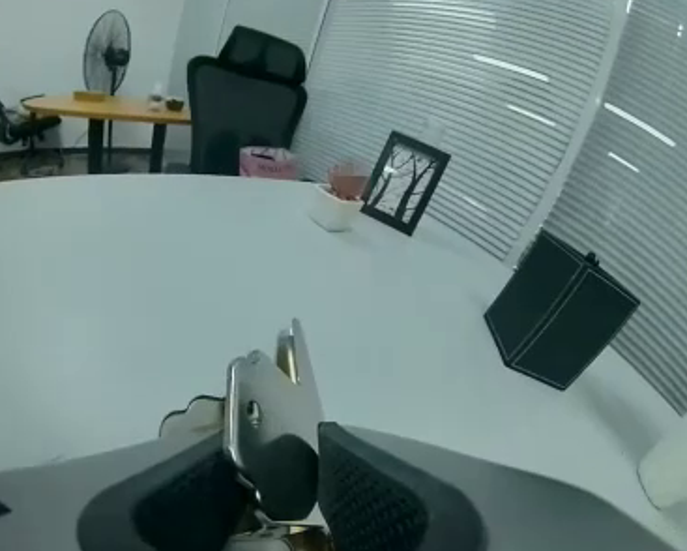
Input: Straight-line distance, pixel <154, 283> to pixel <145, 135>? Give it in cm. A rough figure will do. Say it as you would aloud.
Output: Three hundred thirty centimetres.
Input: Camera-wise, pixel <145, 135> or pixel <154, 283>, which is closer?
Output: Pixel <154, 283>.
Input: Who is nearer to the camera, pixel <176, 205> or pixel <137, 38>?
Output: Pixel <176, 205>.
